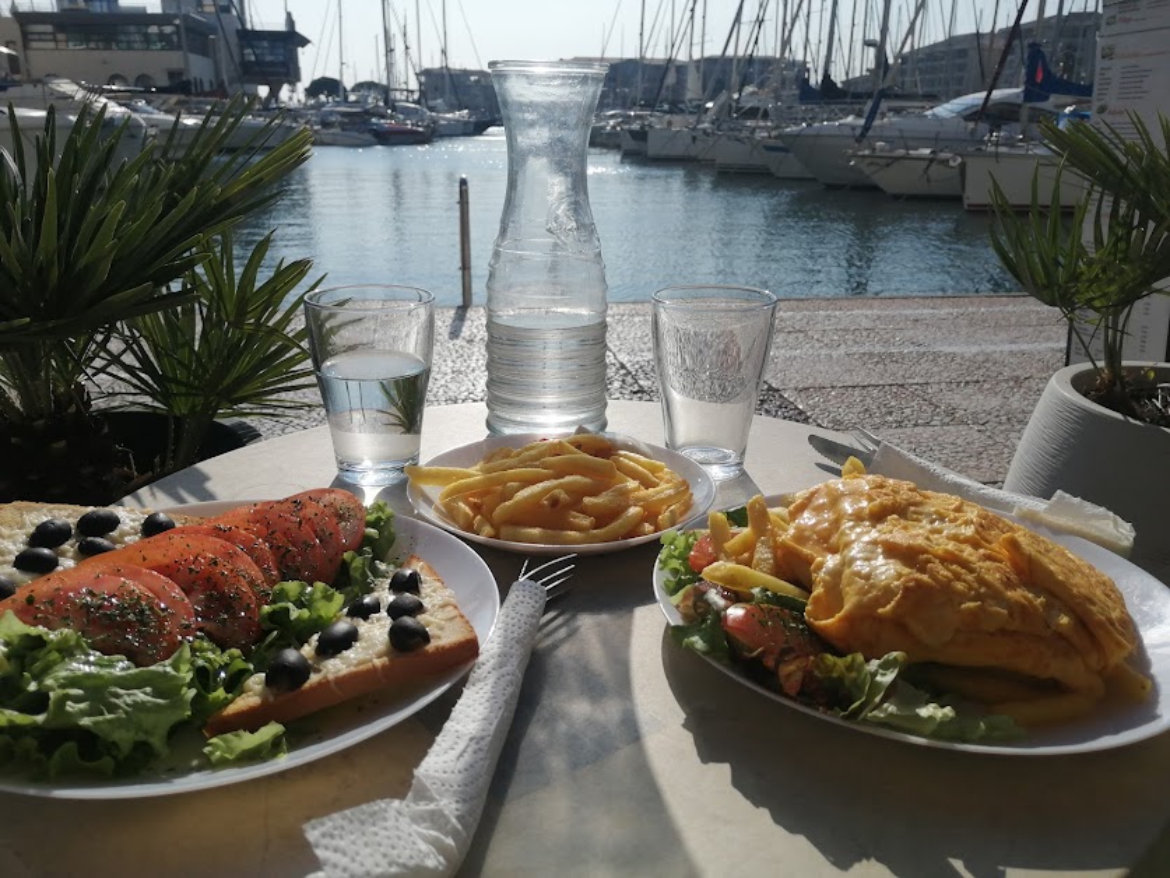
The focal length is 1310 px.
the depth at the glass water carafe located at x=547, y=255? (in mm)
916mm.
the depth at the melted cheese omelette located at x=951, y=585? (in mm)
605mm.
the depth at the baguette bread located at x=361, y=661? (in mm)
605mm.
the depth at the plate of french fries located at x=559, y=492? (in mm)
740mm.
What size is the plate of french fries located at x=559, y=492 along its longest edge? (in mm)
177mm.
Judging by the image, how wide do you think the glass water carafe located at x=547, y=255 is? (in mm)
74mm.
